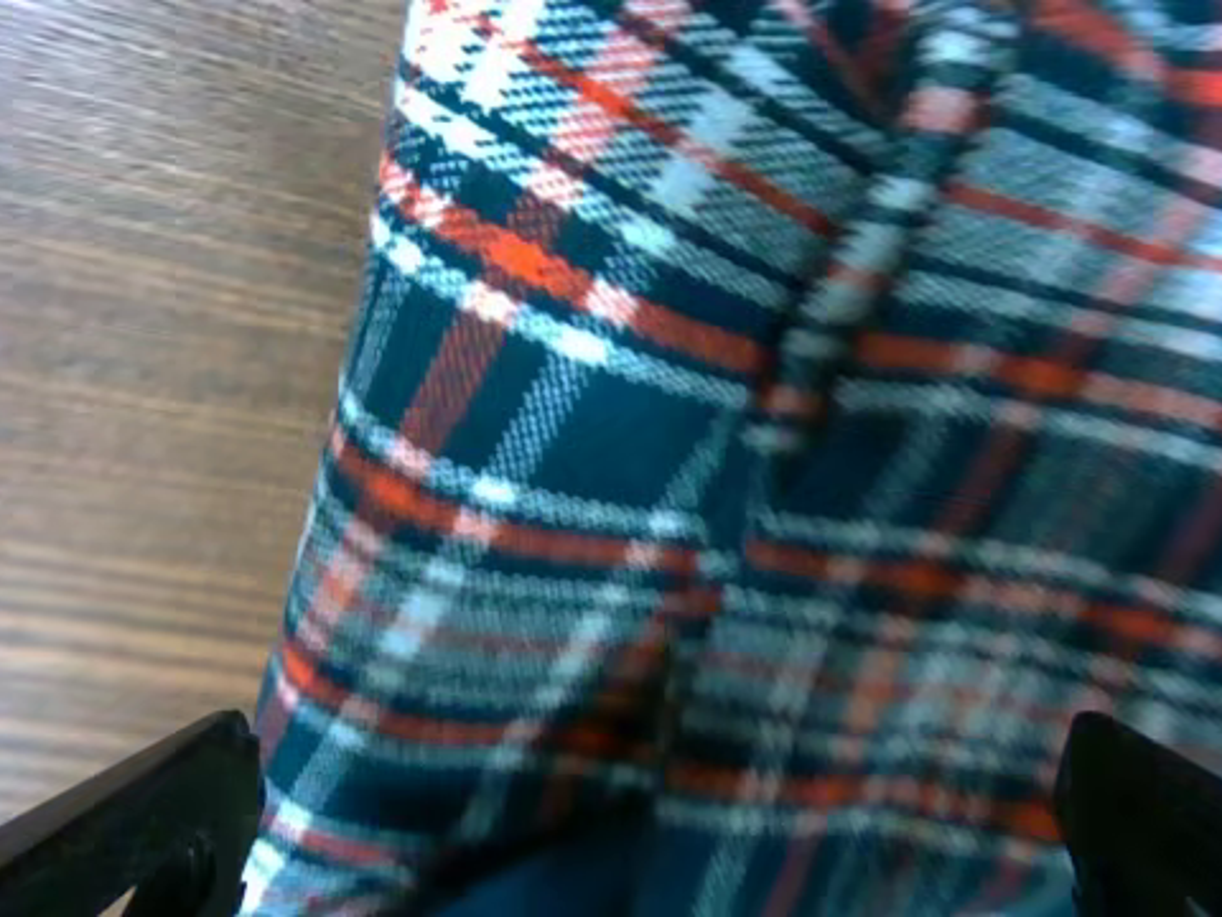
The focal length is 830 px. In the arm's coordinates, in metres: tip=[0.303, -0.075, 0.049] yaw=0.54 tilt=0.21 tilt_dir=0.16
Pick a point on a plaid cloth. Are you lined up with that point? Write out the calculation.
Plaid cloth: at (920, 436)
Spot straight below the gripper: (622, 596)
Error right in the image: about 0.040 m
Error up in the image: about 0.024 m
Image right, in the arm's axes = (cos(yaw), sin(yaw)) = (cos(0.54), sin(0.54)) = (0.858, 0.514)
Image up, in the arm's axes = (-sin(yaw), cos(yaw)) = (-0.514, 0.858)
Move = error right * image right + error up * image up = 0.040 * (0.858, 0.514) + 0.024 * (-0.514, 0.858) = (0.022, 0.041) m
Goal = tip + move = (0.303, -0.075) + (0.022, 0.041) = (0.325, -0.034) m
Distance to move = sqrt(0.022^2 + 0.041^2) = 0.047 m
Lined up (within 0.02 m)? 0.047 >= 0.02, so no
